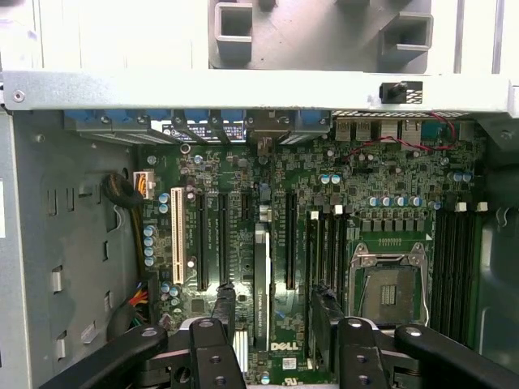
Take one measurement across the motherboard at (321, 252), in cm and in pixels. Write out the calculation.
Real size ≈ 27.8 cm
Edge pixels: (151, 273), (446, 237)
Size in the image = √((446 − 151)² + (273 − 237)²) = 297 px
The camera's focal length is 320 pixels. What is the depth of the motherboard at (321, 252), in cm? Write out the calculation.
Depth = focal length × real size ÷ size in the image = 320 × 27.8 ÷ 297 = 30.0 cm
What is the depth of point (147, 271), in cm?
29.4
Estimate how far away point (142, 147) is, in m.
0.28
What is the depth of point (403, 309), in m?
0.31
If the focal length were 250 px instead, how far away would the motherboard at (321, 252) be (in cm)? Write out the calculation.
Depth = focal length × real size ÷ size in the image = 250 × 27.8 ÷ 297 = 23.4 cm
